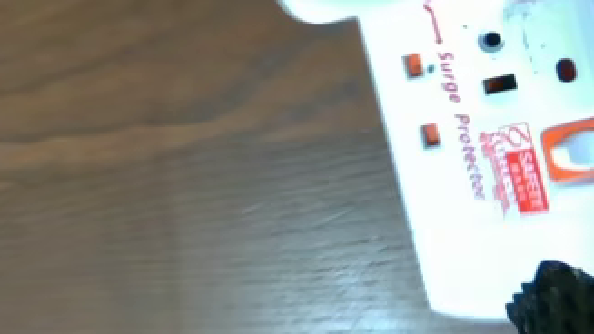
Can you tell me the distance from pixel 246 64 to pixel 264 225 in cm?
6.7

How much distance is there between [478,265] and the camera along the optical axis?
0.198m

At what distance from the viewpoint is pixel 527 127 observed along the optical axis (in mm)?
184

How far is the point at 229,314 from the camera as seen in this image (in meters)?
0.262

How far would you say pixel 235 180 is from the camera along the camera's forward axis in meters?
0.247

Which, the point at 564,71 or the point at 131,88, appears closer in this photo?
the point at 564,71

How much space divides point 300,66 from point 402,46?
50mm

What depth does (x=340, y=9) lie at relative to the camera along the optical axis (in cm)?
16.4

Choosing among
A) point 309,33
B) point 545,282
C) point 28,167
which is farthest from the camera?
point 28,167

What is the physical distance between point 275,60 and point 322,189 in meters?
0.054

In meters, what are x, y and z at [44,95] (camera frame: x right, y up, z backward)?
(-0.123, 0.035, -0.272)

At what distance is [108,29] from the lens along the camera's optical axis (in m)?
0.252

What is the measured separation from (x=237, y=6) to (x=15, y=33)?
0.121 m

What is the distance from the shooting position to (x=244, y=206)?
0.248 m

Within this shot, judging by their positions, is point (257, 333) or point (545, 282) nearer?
point (545, 282)

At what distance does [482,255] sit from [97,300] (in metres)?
0.185

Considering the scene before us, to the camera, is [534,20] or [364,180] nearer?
[534,20]

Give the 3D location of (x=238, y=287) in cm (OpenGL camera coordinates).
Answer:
(-2.6, -5.2, -25.7)

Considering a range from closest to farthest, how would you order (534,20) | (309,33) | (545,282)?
1. (545,282)
2. (534,20)
3. (309,33)

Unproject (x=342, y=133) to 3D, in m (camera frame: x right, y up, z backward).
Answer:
(0.016, 0.013, -0.228)

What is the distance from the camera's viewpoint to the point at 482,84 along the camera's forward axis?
0.183m

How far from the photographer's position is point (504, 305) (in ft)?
0.653

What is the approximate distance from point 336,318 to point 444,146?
91 mm
